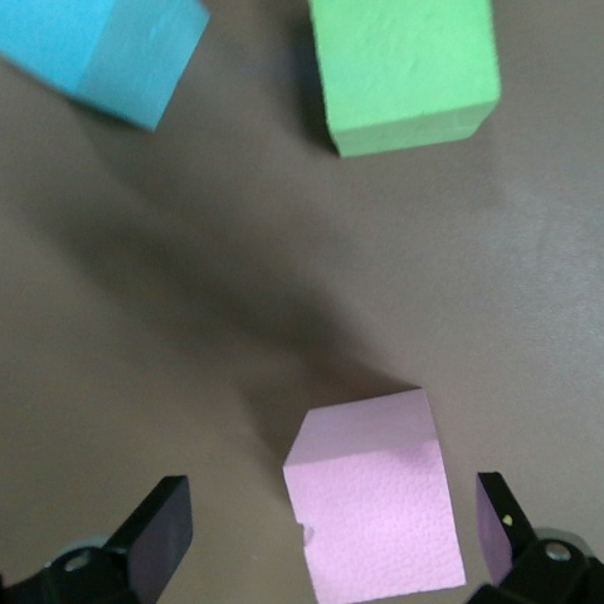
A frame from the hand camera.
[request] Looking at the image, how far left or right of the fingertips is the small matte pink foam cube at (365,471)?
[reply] right 1.0 centimetres
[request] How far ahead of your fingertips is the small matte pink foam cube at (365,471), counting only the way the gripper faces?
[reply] 1.1 centimetres
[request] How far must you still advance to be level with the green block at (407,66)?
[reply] 1.7 centimetres
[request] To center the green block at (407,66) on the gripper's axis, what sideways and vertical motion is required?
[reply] right 2.5 centimetres, up 14.0 centimetres
